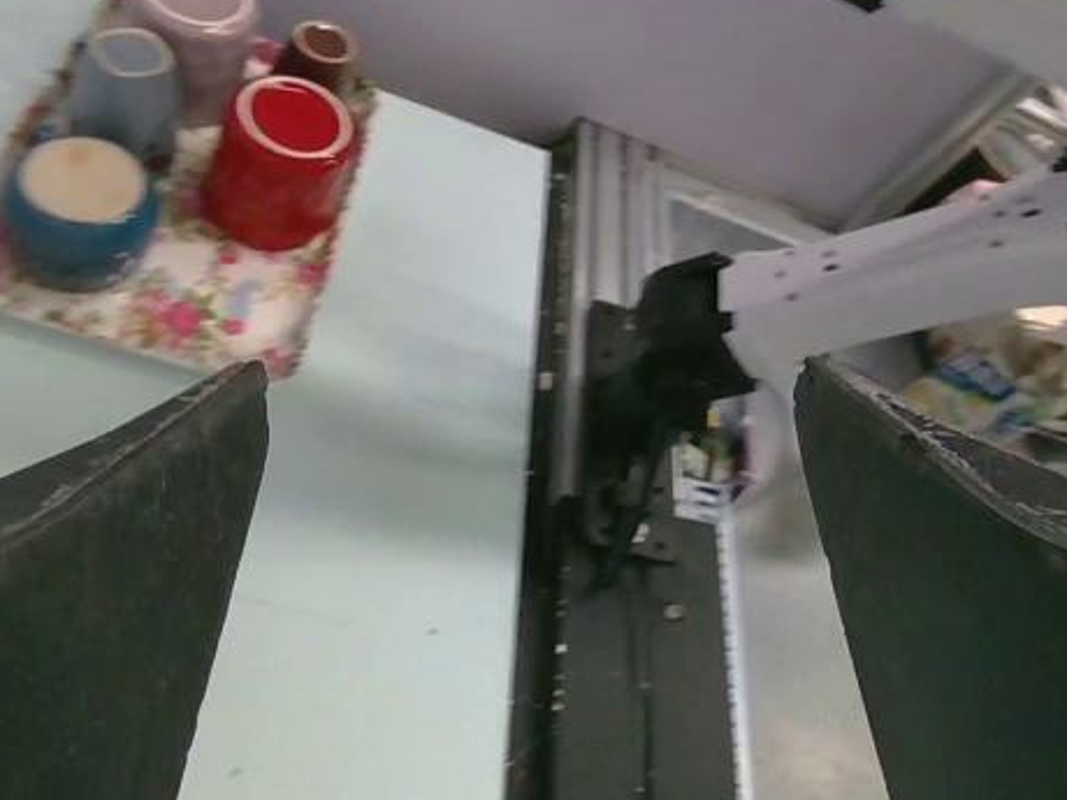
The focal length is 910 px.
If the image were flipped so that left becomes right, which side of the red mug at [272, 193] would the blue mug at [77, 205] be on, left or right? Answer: right
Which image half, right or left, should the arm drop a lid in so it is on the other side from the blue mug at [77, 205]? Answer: right
